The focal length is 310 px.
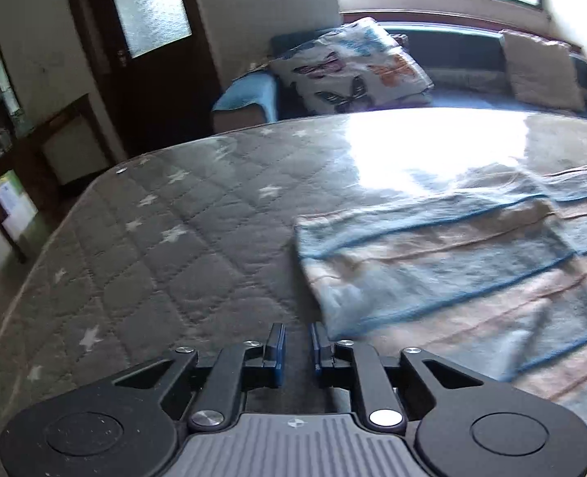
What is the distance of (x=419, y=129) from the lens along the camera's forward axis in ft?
1.10

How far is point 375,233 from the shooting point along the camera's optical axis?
21.4cm

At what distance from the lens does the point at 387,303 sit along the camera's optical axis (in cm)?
16.7

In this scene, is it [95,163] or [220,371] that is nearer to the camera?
[220,371]

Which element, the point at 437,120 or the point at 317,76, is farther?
the point at 317,76

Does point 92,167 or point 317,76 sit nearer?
point 317,76

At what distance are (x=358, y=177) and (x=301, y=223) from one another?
79mm

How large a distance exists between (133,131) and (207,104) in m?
0.62

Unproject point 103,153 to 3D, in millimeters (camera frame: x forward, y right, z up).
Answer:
(1891, -1401, 647)

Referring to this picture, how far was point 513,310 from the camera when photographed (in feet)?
0.47

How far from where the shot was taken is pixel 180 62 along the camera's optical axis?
166.0 centimetres

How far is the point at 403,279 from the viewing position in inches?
7.04

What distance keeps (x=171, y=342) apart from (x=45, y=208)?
2.79m

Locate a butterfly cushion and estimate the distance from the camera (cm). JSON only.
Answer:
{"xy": [348, 71], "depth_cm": 116.1}

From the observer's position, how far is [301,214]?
0.25 m

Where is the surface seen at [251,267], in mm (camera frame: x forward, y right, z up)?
(217, -30, -20)

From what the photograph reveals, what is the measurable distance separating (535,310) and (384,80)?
1274mm

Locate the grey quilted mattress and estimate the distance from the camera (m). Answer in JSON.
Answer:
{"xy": [163, 256], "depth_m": 0.246}

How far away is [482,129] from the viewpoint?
32.3 cm

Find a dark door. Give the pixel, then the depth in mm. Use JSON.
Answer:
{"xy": [147, 42], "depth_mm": 1680}
